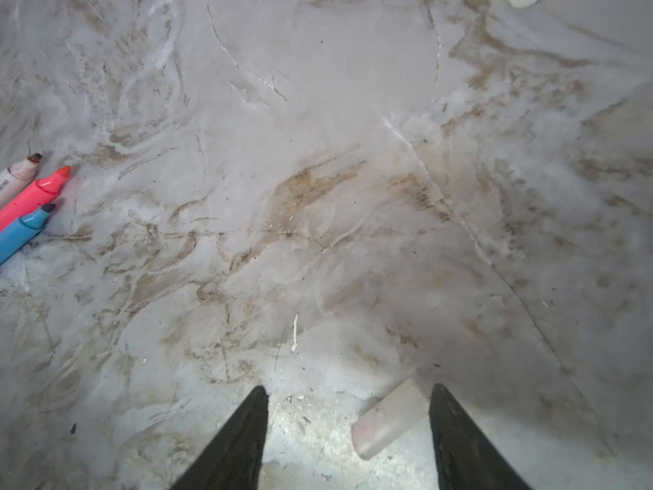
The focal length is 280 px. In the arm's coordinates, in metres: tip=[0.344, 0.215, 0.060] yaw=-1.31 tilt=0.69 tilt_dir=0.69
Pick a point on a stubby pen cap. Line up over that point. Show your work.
Stubby pen cap: at (386, 419)
Where the gripper would land: (374, 364)
Offset right in the picture ≈ 0.006 m
Offset up in the picture ≈ -0.022 m
Picture right, in the arm's axes = (cos(yaw), sin(yaw)) = (cos(-1.31), sin(-1.31)) = (0.258, -0.966)
Picture up, in the arm's axes = (-sin(yaw), cos(yaw)) = (0.966, 0.258)
Move = offset right × picture right + offset up × picture up = 0.006 × (0.258, -0.966) + (-0.022) × (0.966, 0.258) = (-0.020, -0.011) m
Goal = tip + move = (0.344, 0.215) + (-0.020, -0.011) = (0.324, 0.204) m
Distance to move = √((-0.020)² + (-0.011)²) = 0.023 m
Lined up before the move (within 0.02 m)? 0.023 ≥ 0.02, so no
